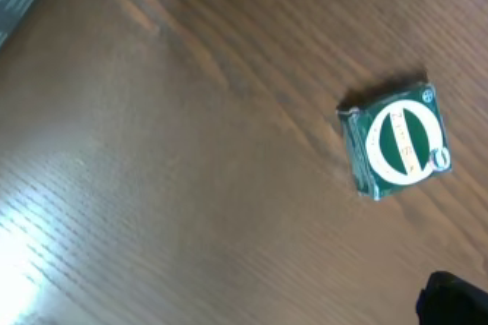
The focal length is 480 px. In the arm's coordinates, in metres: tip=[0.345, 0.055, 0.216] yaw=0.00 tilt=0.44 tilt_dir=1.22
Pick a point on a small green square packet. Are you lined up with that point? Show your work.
Small green square packet: at (392, 126)
Where the gripper would land: (130, 168)
Offset right in the picture ≈ 0.172 m
Offset up in the picture ≈ 0.031 m
Picture right, in the arm's axes = (cos(yaw), sin(yaw)) = (cos(0.00), sin(0.00)) = (1.000, 0.000)
Picture up, in the arm's axes = (-sin(yaw), cos(yaw)) = (0.000, 1.000)
Move = offset right × picture right + offset up × picture up = 0.172 × (1.000, 0.000) + 0.031 × (0.000, 1.000) = (0.172, 0.031) m
Goal = tip + move = (0.345, 0.055) + (0.172, 0.031) = (0.517, 0.086) m
Length of the move = √(0.172² + 0.031²) = 0.175 m
Lined up (within 0.02 m)? 0.175 ≥ 0.02, so no
